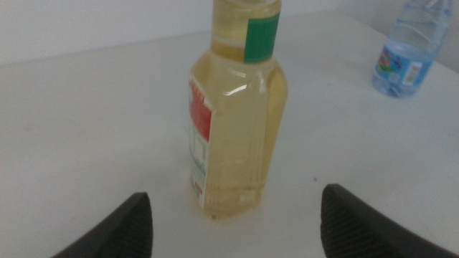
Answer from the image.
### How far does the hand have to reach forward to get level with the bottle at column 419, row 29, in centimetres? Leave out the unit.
30.3

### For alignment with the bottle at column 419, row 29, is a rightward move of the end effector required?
Yes.

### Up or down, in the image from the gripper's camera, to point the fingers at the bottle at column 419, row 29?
up

